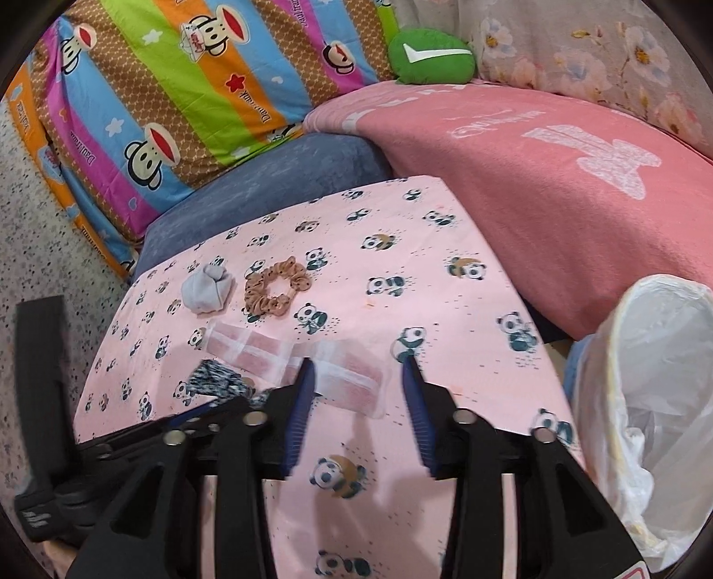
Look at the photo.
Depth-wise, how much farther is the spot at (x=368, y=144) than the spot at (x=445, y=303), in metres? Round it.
Just about 0.39 m.
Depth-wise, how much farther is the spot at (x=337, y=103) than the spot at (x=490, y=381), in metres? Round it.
Just about 0.60 m.
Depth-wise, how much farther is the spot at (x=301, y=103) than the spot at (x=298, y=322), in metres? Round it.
Just about 0.53 m.
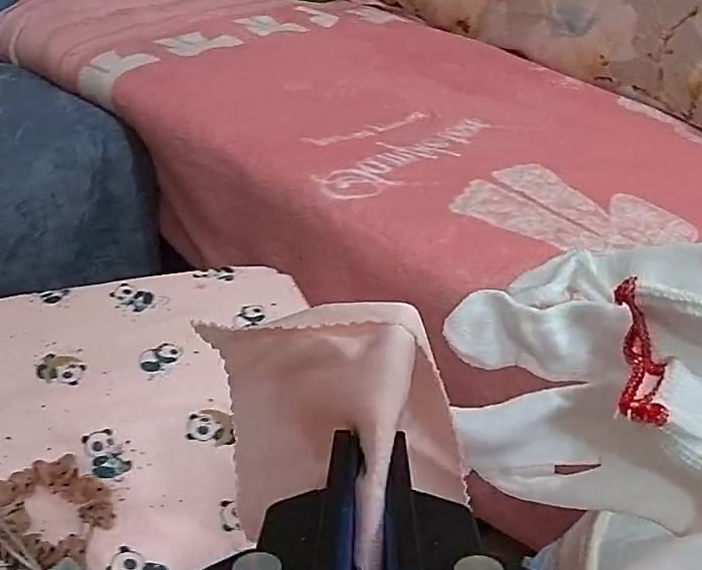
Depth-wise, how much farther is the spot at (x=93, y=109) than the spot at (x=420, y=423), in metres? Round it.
Just about 0.57 m.
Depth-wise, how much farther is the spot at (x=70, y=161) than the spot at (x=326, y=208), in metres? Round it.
Just about 0.11 m.
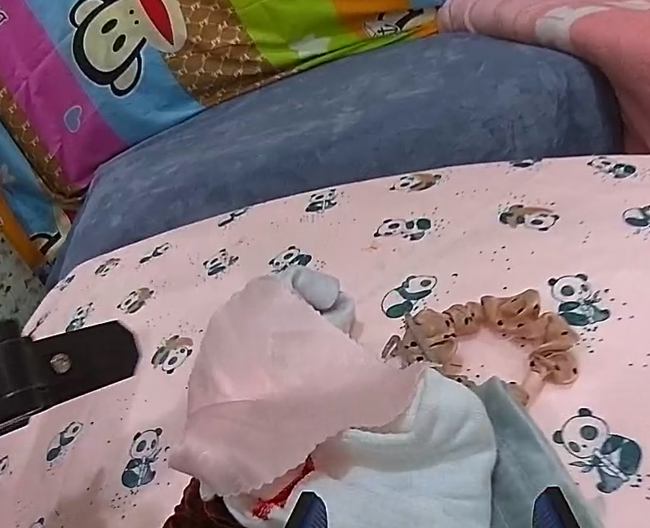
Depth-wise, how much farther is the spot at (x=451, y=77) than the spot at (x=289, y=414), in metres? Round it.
Just about 0.45 m.
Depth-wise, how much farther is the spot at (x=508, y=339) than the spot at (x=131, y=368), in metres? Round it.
Just about 0.06 m.
